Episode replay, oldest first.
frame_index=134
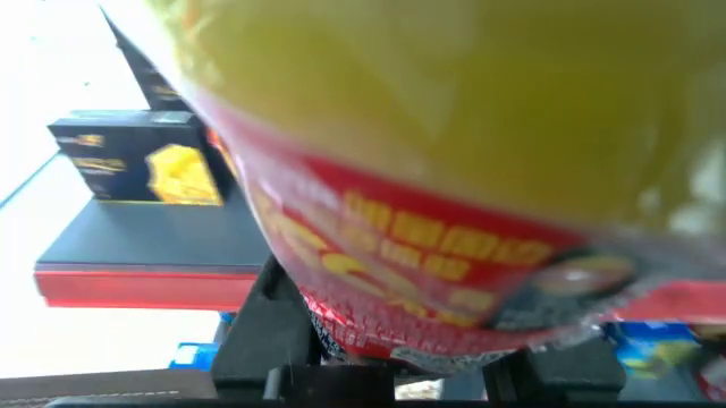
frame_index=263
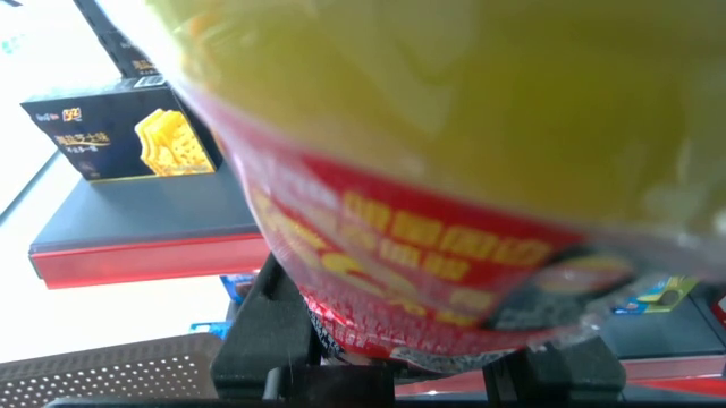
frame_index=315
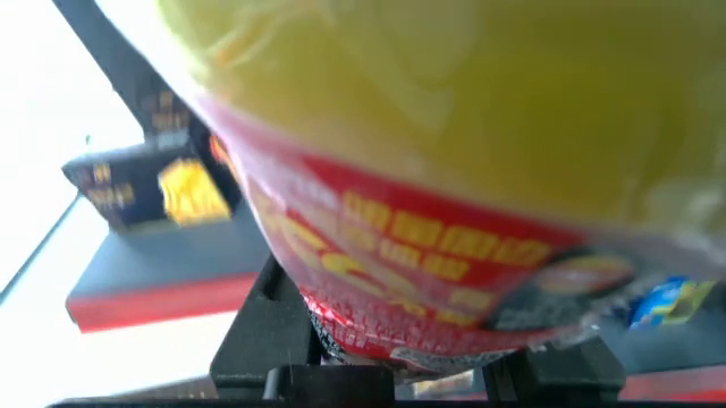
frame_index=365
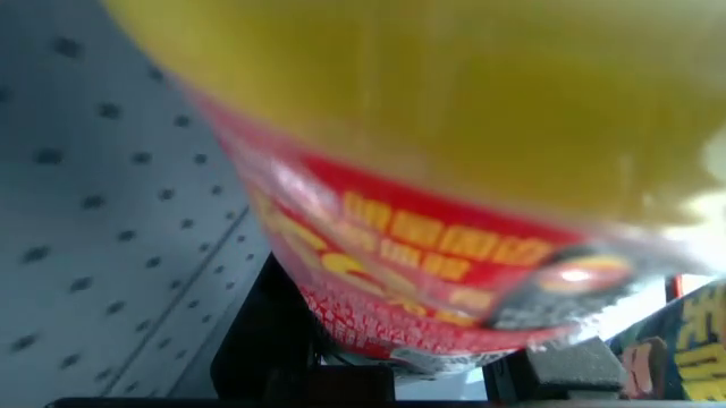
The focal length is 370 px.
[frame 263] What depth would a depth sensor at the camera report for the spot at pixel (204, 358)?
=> Somewhere near 32.4 centimeters.
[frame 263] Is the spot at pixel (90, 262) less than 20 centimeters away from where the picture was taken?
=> nope
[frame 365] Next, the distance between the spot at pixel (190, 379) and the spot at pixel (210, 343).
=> roughly 2.4 centimeters
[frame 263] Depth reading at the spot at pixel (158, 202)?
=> About 37.7 centimeters from the camera.
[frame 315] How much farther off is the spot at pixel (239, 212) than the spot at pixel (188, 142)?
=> Something like 6.9 centimeters.
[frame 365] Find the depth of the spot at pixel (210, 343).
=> Around 24.2 centimeters.
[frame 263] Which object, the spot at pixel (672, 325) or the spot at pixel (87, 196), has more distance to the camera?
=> That would be the spot at pixel (672, 325).
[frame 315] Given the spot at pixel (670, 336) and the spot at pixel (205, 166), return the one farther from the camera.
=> The spot at pixel (670, 336), it's more distant.
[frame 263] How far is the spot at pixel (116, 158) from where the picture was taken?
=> Estimated at 38.4 centimeters.
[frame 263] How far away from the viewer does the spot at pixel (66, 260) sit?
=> I'd estimate 35.6 centimeters.
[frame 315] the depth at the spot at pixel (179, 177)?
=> It's about 38.8 centimeters away.
